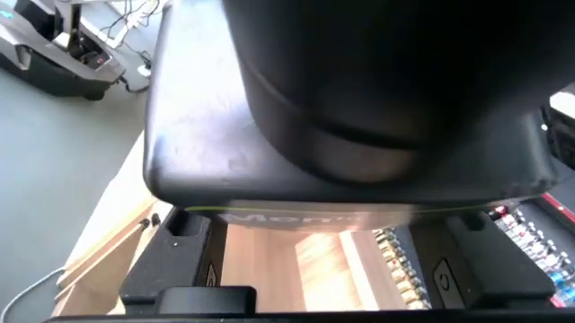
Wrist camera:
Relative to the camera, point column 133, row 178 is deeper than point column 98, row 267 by 22 cm.
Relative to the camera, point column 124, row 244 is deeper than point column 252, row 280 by 17 cm.
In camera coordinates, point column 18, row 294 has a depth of 88 cm.
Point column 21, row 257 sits 94 cm from the camera.
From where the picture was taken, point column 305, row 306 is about 75 cm away.
